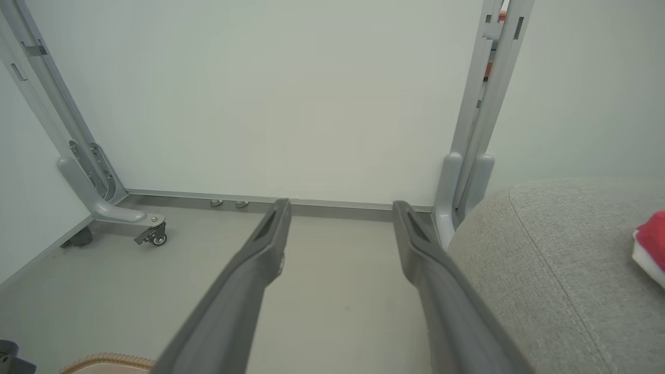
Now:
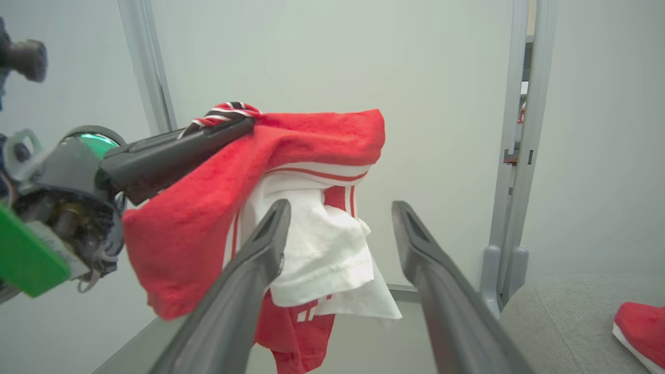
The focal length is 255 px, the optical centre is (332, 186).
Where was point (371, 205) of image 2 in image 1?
[309, 103]
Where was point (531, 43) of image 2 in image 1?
out of view
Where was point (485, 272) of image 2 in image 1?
[443, 182]
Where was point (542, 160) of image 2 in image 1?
[533, 33]
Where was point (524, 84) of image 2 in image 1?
out of view
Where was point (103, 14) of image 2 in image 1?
out of view
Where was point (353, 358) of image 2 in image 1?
[289, 282]
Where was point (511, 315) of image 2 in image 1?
[472, 231]
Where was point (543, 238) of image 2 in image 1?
[514, 142]
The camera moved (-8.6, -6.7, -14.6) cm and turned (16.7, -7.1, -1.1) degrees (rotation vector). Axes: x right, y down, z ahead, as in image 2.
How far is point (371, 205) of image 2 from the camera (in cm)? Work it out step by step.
In image 1: (309, 103)
Lens distortion: small
With the camera's turn undone = (309, 103) rotated by (-16.7, 7.1, 1.1) degrees = (342, 180)
Shift in x = 342 − 371 = -29 px
Pixels from centre = 342 − 332 = 10 px
Depth = (focal length × move right − pixels from centre × move ahead) / shift = (255 × (-8.6) − 10 × (-14.6)) / (-29) = (-2193 − (-146)) / (-29) = -2047 / (-29) = 70.6 cm
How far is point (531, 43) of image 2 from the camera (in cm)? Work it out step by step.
In image 1: out of view, so can't triangulate
Depth ≈ 51.1 cm
